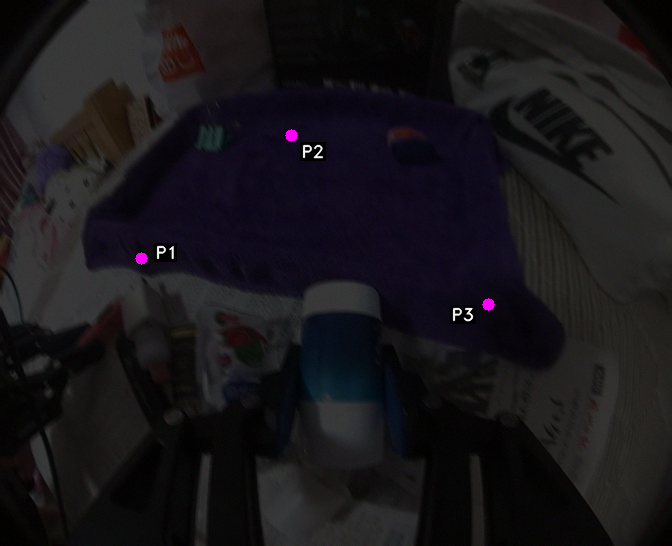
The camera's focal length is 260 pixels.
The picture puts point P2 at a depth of 22 centimetres.
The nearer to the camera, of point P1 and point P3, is point P3.
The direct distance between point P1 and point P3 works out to 22 centimetres.
